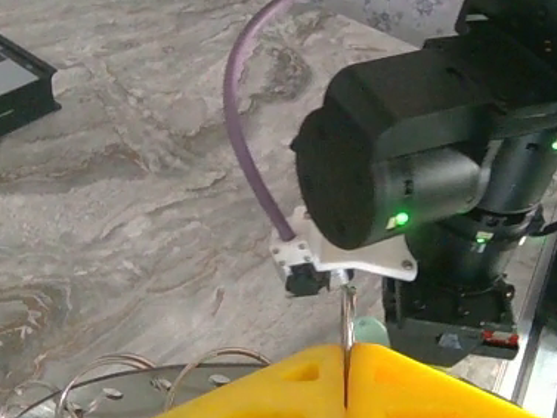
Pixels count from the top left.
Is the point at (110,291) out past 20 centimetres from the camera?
Yes

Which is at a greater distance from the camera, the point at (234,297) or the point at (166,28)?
point at (166,28)

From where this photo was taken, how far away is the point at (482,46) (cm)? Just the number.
23

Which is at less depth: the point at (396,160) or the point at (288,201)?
point at (396,160)

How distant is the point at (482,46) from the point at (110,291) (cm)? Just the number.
30

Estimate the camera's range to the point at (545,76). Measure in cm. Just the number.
22

